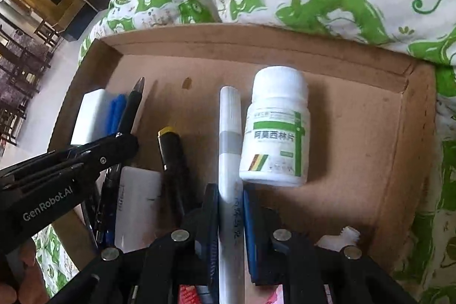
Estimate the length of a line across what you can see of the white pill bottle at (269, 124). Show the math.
True size ≈ 3.3 cm
Endpoints: (246, 122), (309, 130)
Size in pixels = √((309 − 246)² + (130 − 122)²) = 64 px
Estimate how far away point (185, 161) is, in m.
0.16
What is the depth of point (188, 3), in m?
0.17
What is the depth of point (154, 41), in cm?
19.4
